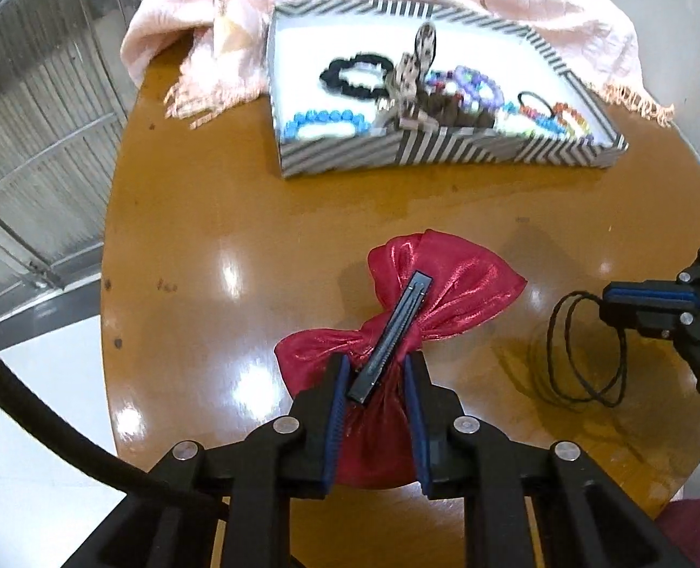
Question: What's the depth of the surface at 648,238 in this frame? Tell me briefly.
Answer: The depth at the surface at 648,238 is 8.9 in.

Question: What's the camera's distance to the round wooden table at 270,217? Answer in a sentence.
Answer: In camera coordinates, the round wooden table at 270,217 has a depth of 8.0 in.

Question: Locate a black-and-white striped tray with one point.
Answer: 432,152

